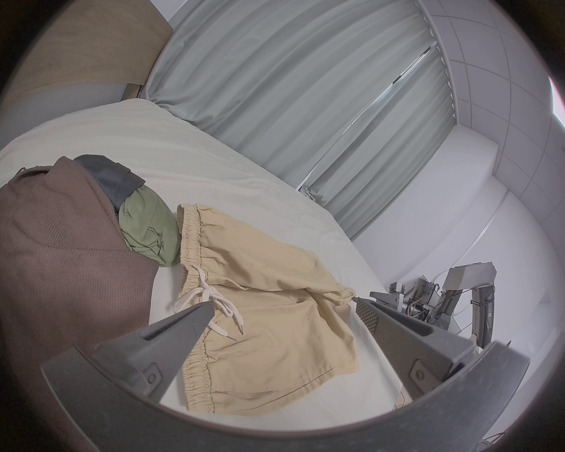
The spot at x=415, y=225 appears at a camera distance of 67.5 in.
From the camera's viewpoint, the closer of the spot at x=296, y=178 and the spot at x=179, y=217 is the spot at x=179, y=217.
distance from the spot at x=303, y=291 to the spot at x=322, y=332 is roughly 3.9 in
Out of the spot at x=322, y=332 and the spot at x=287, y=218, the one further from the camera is the spot at x=287, y=218.
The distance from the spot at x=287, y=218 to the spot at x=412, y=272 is 88.5 in.
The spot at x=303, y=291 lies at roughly 12.8 in from the camera.
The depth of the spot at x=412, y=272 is 68.4 in.
